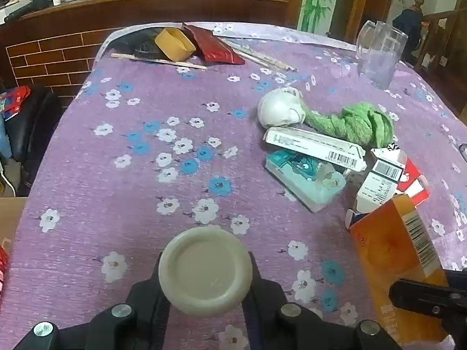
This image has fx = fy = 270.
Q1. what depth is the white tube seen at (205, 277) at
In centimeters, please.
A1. About 7.7 centimeters.

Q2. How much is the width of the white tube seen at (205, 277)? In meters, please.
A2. About 0.030 meters.

